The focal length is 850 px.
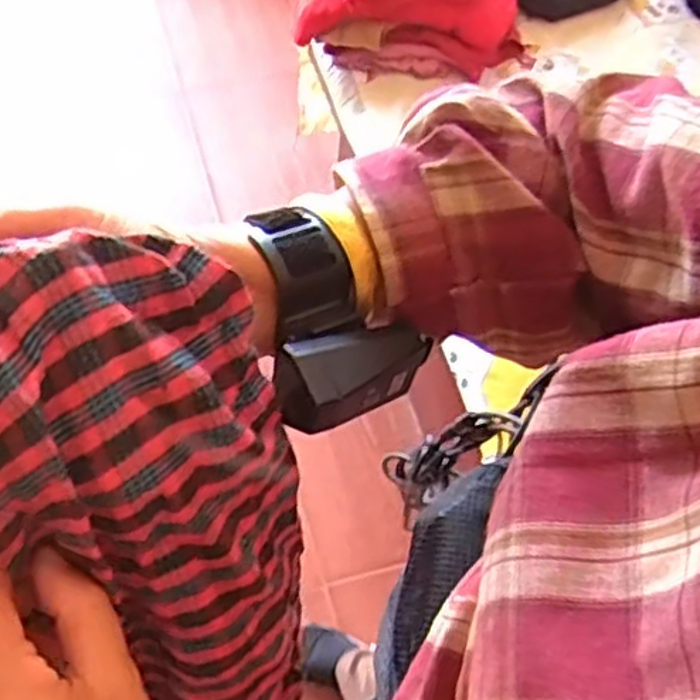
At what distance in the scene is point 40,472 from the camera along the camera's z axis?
0.812ft

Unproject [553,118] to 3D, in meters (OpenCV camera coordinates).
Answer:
(0.087, -0.100, 0.369)

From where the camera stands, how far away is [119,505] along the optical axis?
0.892 ft

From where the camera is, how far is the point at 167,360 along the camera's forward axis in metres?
0.274

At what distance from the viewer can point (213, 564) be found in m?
0.310

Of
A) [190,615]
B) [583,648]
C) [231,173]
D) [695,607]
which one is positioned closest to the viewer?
[695,607]

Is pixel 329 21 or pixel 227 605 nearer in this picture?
pixel 227 605

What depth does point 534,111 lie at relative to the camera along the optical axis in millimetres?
392

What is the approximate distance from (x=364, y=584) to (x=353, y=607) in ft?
0.136

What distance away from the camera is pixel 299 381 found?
0.329m

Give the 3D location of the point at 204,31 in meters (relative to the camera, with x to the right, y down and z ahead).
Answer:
(-0.356, -0.778, 2.061)

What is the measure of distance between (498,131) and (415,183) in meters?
0.044

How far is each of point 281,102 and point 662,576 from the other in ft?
6.141

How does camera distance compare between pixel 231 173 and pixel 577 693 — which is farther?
pixel 231 173

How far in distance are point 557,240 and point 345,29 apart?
1.063 meters

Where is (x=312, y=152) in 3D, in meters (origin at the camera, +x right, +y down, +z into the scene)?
(-0.085, -0.443, 1.900)

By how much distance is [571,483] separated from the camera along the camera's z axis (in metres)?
0.303

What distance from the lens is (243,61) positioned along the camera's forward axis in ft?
6.647

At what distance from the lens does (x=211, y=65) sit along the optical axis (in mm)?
1997

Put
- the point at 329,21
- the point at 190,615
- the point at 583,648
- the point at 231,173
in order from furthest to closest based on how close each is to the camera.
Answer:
1. the point at 231,173
2. the point at 329,21
3. the point at 190,615
4. the point at 583,648

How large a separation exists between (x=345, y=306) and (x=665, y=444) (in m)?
0.140

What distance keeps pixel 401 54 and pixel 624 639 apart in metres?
1.220
